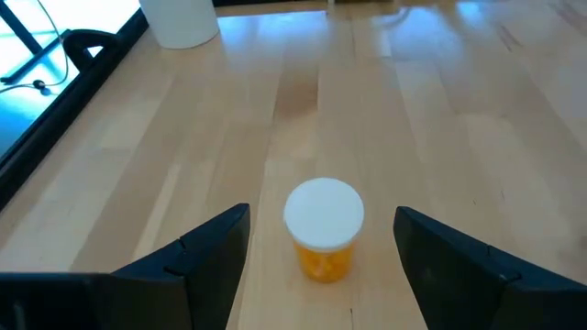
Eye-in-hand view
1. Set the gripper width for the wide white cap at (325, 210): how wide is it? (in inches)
That'd be about 1.8 in.
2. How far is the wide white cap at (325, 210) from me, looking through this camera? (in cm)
Around 16.9 cm.
